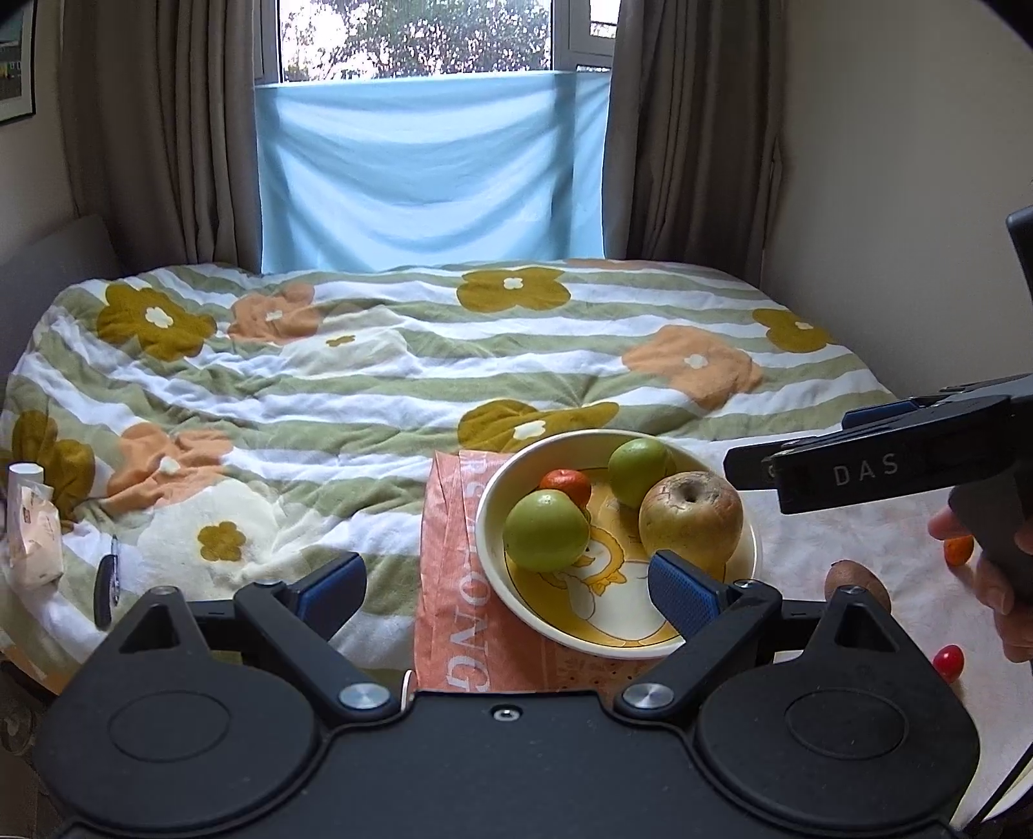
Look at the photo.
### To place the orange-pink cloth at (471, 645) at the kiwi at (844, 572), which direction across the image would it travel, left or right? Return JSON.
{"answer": "right"}

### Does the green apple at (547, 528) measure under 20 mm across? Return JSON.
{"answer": false}

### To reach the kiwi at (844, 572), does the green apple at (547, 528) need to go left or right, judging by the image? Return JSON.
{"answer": "right"}

